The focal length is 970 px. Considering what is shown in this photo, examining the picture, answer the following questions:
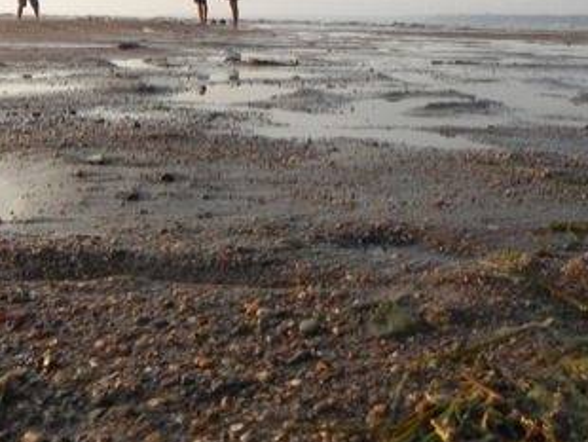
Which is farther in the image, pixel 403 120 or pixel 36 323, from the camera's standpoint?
pixel 403 120

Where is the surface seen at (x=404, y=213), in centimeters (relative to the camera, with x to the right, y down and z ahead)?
(49, -3, 423)

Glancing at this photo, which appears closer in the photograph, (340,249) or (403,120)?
(340,249)

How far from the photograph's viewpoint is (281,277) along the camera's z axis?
333 cm

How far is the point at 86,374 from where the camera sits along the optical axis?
244 cm

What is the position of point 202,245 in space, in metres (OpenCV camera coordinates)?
(-0.34, 0.09, 3.71)

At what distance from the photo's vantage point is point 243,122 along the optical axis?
24.3 feet

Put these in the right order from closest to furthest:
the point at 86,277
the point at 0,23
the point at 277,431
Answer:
the point at 277,431, the point at 86,277, the point at 0,23

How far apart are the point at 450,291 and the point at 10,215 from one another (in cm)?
218

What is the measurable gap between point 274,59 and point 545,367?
42.7 ft

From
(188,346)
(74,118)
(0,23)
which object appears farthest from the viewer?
(0,23)

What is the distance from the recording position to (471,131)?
6983mm

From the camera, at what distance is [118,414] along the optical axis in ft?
7.31

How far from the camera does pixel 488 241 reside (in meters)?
3.78

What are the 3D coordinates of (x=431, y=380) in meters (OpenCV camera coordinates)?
(0.33, 0.38, 2.30)

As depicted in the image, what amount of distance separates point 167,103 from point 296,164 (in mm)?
3419

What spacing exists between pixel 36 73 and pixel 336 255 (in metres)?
9.22

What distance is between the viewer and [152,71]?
12.5 metres

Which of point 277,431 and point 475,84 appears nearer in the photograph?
point 277,431

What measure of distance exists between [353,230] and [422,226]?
29 centimetres

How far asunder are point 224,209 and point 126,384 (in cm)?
209

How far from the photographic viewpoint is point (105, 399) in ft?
7.55

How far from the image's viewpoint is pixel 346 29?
1564 inches
